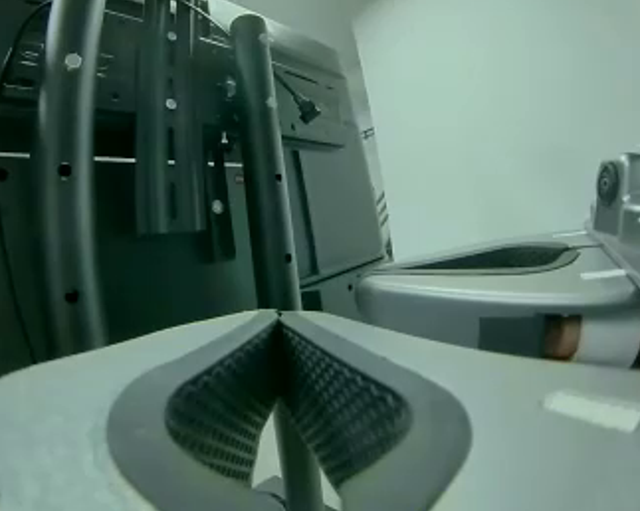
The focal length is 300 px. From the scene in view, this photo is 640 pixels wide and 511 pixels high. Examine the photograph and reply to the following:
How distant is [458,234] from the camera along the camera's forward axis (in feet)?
4.451

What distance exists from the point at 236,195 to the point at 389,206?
1342 millimetres

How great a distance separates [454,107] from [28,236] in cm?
150.2

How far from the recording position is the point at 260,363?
0.105 m

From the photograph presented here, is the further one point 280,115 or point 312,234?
point 312,234

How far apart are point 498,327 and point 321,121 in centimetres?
44.9

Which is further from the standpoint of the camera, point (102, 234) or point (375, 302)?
point (102, 234)

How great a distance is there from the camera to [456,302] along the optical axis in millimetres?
103

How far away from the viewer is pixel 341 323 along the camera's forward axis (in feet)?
0.359

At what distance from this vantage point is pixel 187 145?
0.282 m

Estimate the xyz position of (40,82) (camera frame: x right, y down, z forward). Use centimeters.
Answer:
(-22.0, -12.4, 14.6)

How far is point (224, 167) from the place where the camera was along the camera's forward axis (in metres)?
0.368

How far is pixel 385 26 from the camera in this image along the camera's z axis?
53.09 inches

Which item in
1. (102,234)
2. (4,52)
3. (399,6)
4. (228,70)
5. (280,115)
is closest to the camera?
(4,52)

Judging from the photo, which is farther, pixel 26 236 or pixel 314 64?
pixel 314 64

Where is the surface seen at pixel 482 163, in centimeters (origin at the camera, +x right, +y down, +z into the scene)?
(71.1, -36.0, 119.8)

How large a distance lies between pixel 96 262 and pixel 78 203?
4.8 centimetres

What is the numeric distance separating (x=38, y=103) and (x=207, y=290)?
0.268 m

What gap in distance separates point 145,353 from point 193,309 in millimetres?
277

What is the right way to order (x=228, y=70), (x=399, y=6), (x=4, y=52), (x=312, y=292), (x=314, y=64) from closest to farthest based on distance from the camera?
(x=4, y=52) → (x=228, y=70) → (x=312, y=292) → (x=314, y=64) → (x=399, y=6)

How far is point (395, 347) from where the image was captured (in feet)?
0.304

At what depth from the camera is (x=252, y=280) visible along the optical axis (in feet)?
1.320

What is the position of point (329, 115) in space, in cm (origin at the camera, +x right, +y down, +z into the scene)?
(2.3, -24.0, 48.2)
